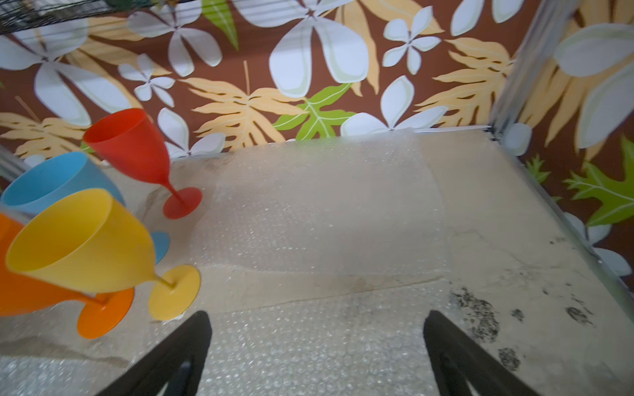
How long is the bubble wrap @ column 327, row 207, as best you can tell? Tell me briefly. 0.425 metres end to end.
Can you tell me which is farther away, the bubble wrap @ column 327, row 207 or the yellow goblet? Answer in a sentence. I think the bubble wrap.
